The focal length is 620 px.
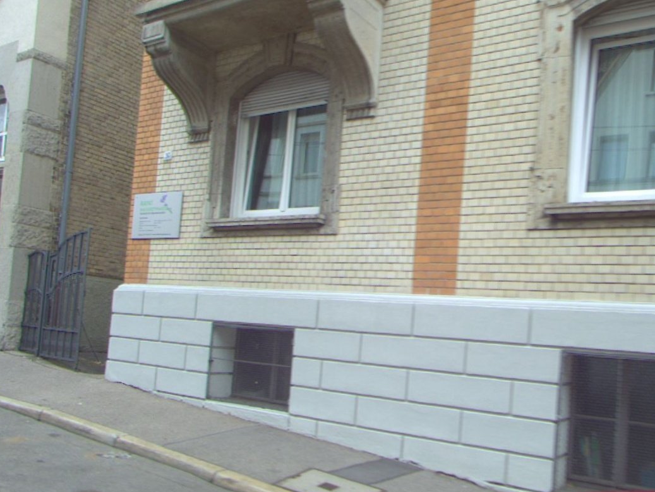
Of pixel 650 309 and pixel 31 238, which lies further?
pixel 31 238

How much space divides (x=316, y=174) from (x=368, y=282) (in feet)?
6.63

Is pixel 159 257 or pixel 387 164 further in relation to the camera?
pixel 159 257

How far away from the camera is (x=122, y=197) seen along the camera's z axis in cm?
1269

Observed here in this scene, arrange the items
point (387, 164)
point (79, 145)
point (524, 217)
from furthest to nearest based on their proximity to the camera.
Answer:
point (79, 145) → point (387, 164) → point (524, 217)

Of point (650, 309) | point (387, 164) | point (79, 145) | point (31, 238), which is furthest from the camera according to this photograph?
point (79, 145)

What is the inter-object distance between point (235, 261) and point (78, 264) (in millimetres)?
3540

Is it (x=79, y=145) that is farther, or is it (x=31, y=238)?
(x=79, y=145)

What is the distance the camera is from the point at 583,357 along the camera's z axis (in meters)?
5.09

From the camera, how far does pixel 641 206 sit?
195 inches

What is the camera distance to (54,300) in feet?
36.2

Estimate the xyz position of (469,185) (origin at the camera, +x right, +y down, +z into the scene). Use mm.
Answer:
(1394, -566, 6056)

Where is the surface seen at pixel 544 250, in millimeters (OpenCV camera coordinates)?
(1973, 29, 5510)

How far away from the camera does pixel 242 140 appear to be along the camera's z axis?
28.0ft

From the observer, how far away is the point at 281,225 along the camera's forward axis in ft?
24.3

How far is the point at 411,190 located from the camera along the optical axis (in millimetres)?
6477

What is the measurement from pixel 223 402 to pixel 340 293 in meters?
2.07

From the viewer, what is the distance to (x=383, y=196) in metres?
6.65

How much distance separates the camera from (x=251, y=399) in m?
7.83

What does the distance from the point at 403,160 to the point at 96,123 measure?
7.74 metres

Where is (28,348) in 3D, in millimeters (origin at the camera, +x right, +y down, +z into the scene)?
(-4970, 1692, 11036)

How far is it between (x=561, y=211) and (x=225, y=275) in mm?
4273

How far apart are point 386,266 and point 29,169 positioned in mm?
7476
